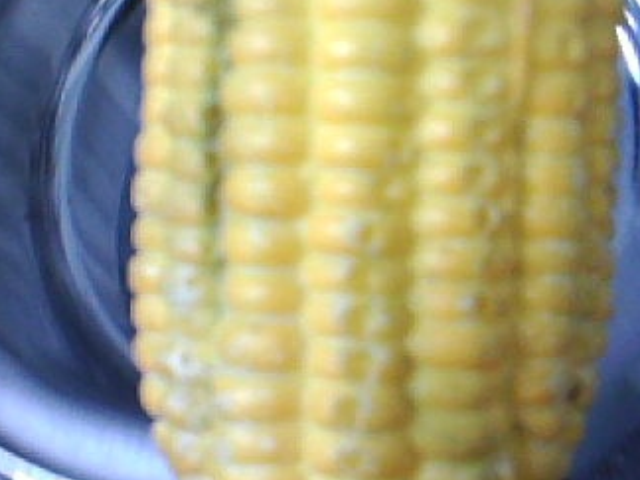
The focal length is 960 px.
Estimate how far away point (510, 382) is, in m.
0.08
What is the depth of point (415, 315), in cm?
7.9
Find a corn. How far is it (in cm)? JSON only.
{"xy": [372, 261], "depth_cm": 7.8}
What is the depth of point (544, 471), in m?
0.08
